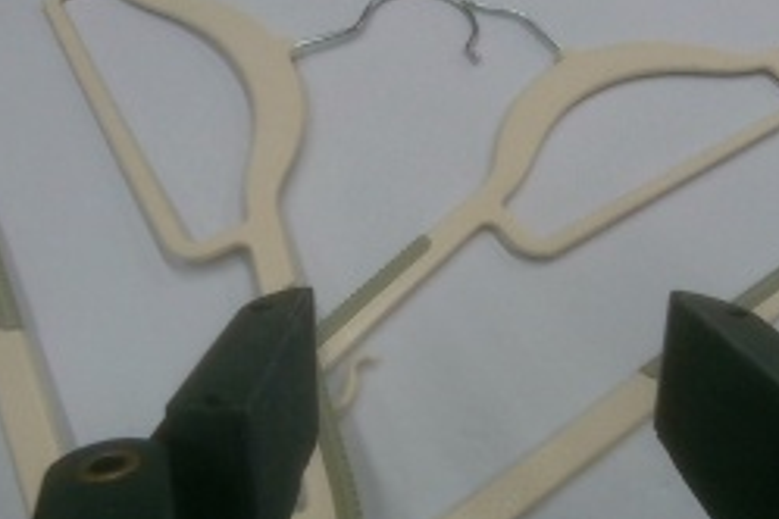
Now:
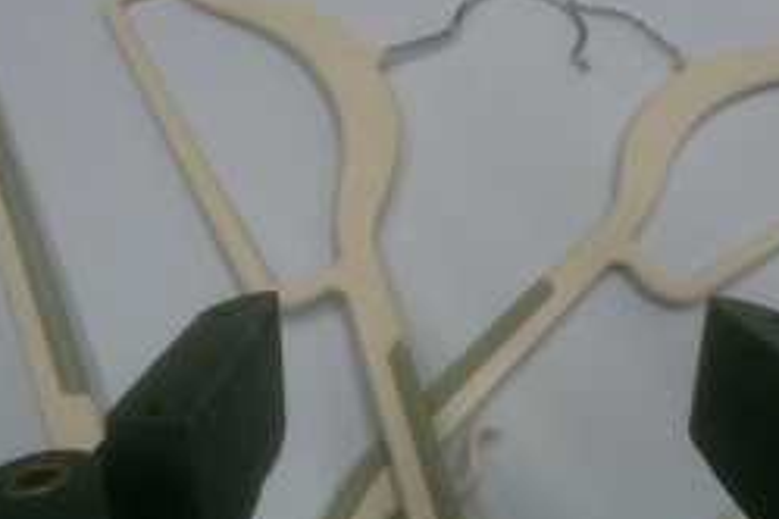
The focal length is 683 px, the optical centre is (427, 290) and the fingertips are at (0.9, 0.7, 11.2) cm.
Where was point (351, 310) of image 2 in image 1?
[253, 260]
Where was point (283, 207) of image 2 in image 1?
[199, 176]
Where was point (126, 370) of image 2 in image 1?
[55, 310]
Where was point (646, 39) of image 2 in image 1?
[530, 35]
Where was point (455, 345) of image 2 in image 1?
[340, 287]
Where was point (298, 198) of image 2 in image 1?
[213, 168]
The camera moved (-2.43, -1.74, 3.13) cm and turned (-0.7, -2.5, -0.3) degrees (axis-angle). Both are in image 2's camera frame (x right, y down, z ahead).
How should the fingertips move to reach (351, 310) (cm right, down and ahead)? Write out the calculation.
Match in image 1: (253, 260)
Lens distortion: small
With the camera's turn undone = (253, 260) rotated by (0.7, 2.5, 0.3) degrees = (284, 251)
Parallax in x = 284 - 351 = -67 px
Pixels from centre = 284 - 427 = -143 px
Depth = (focal length × move right - pixels from centre × move ahead) / parallax = (683 × (-2.43) - (-143) × 3.13) / (-67) = (-1659.69 - (-447.59)) / (-67) = -1212.1 / (-67) = 18.1 cm
Right of the camera = (x - centre x) × depth / focal length = (351 - 427) × 18.1 / 683 = -2.0 cm
Down from the camera = (y - centre y) × depth / focal length = (310 - 290) × 18.1 / 683 = 0.5 cm
From the fingertips = (right, down, depth) - fingertips = (-2.0, 0.5, 18.1) - (0.9, 0.7, 11.2) = (-2.9, -0.2, 6.9) cm
Between the fingers? no
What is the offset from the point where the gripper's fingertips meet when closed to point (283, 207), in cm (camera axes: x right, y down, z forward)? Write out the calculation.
Match in image 1: (199, 176)
Lens distortion: small
With the camera's turn undone = (199, 176) rotated by (0.7, 2.5, 0.3) degrees = (232, 168)
Parallax in x = 232 - 283 = -51 px
Pixels from centre = 232 - 427 = -195 px
Depth = (focal length × move right - pixels from centre × move ahead) / parallax = (683 × (-2.43) - (-195) × 3.13) / (-51) = (-1659.69 - (-610.35)) / (-51) = -1049.34 / (-51) = 20.6 cm
Right of the camera = (x - centre x) × depth / focal length = (283 - 427) × 20.6 / 683 = -4.3 cm
Down from the camera = (y - centre y) × depth / focal length = (207 - 290) × 20.6 / 683 = -2.5 cm
From the fingertips = (right, down, depth) - fingertips = (-4.3, -2.5, 20.6) - (0.9, 0.7, 11.2) = (-5.2, -3.2, 9.4) cm
Between the fingers? no
